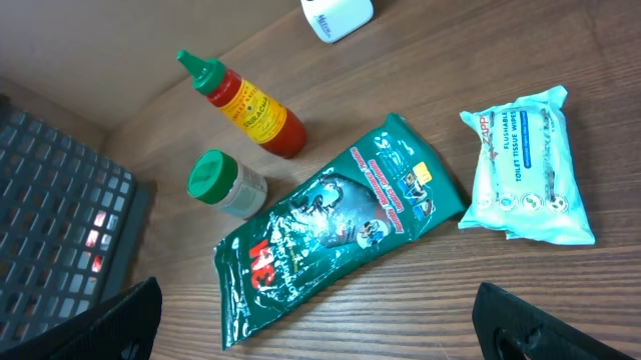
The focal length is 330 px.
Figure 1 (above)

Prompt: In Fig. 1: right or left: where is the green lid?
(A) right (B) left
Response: (B)

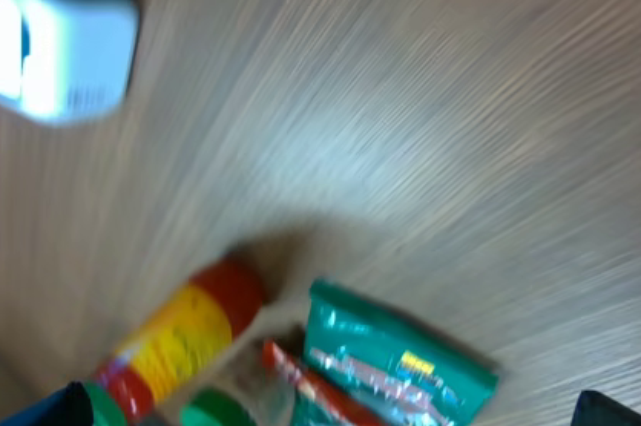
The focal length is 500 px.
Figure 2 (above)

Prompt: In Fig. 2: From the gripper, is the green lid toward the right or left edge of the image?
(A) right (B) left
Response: (B)

